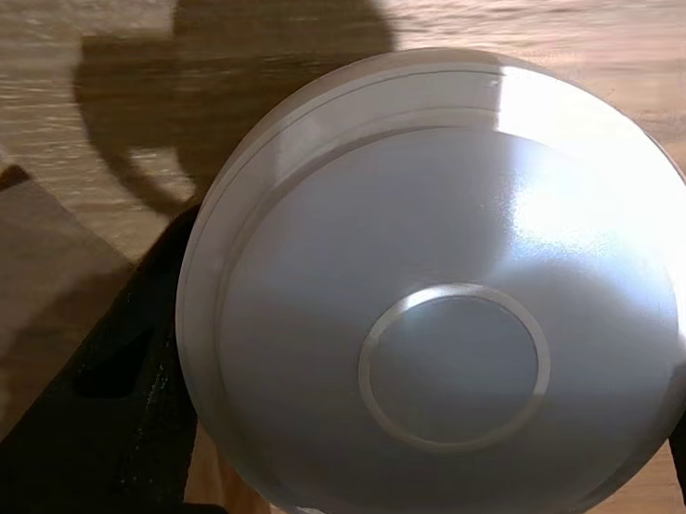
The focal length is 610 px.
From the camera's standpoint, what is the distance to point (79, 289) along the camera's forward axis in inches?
33.01

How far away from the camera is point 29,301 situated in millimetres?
847

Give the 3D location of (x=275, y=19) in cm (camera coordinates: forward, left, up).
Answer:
(13.8, 1.5, 5.4)

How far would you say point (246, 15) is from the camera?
138 millimetres

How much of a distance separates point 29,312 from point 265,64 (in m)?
0.828

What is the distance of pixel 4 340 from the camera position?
866 mm

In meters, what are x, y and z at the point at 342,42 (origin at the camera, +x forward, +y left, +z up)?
(0.139, 0.000, 0.050)

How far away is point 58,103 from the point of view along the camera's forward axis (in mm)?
146

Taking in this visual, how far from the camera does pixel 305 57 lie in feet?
0.460

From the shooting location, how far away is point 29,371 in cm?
87.7

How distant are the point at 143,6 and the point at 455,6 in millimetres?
71

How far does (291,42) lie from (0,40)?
6.6 centimetres

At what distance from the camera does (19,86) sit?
0.473ft

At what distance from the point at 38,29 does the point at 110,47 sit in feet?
0.054

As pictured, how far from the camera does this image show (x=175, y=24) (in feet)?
0.457

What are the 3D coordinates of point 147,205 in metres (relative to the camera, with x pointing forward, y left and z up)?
(0.152, 0.048, 0.013)
